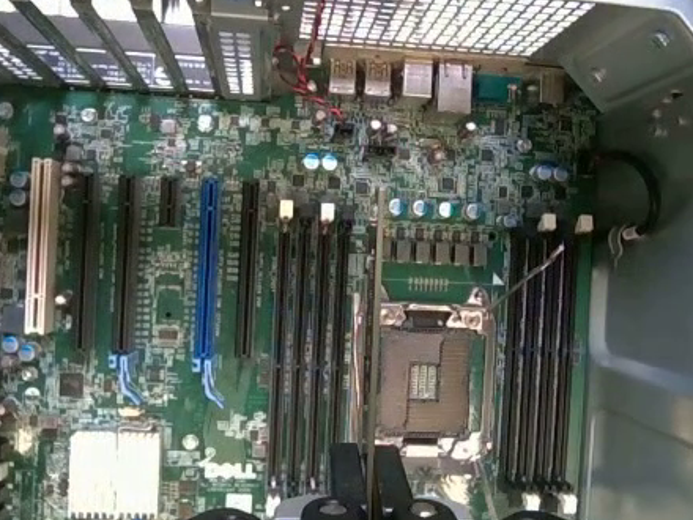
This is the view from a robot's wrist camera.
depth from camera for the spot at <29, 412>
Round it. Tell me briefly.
The spot at <29, 412> sits about 0.31 m away.
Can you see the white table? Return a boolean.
false
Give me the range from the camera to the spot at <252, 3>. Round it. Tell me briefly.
The spot at <252, 3> sits about 0.21 m away.
